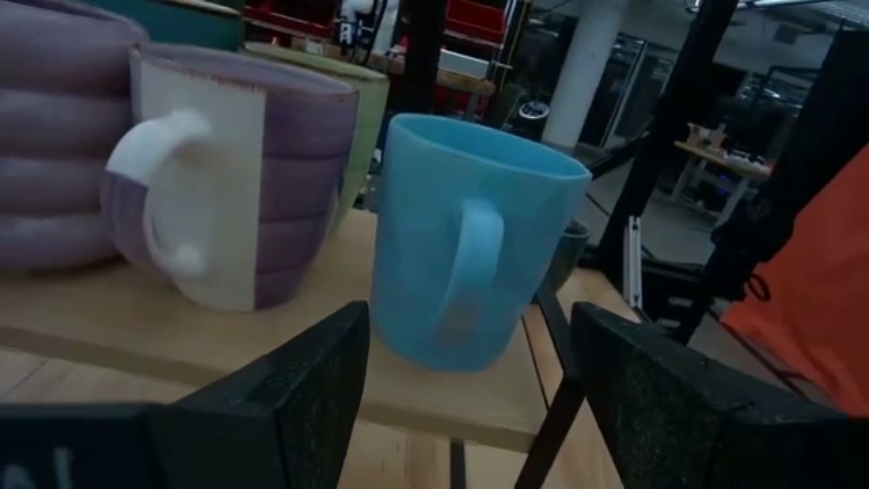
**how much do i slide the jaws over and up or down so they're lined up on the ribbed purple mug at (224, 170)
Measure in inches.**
left by 3.4 inches, up by 1.1 inches

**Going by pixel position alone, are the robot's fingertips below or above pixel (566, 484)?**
above

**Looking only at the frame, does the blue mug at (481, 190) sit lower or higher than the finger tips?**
higher

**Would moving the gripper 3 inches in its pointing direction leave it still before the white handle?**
no

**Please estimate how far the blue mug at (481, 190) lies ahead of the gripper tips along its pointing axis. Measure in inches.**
approximately 2.1 inches

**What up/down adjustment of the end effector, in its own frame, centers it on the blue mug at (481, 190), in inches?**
up by 0.9 inches

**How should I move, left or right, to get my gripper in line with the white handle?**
left

